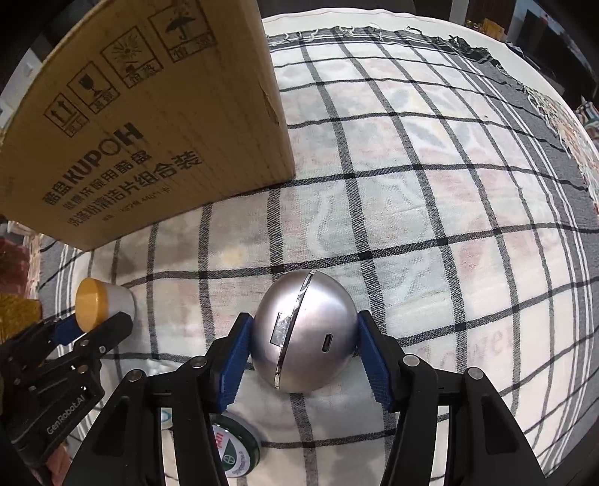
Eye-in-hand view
Out of the spot at (204,166) and the spot at (472,159), the one further from the camera is the spot at (472,159).
Measured in 3D, the distance from the silver egg-shaped ball located at (310,318) to the round green tin located at (234,449) is 9.5 cm.
Between the silver egg-shaped ball located at (310,318) and the spot at (441,273), the more distant from the lens is the spot at (441,273).
The distance between the lens and the round green tin located at (234,449) is 9.5 cm.
Straight-line distance, the spot at (472,159) to the spot at (204,166): 20.0 cm.
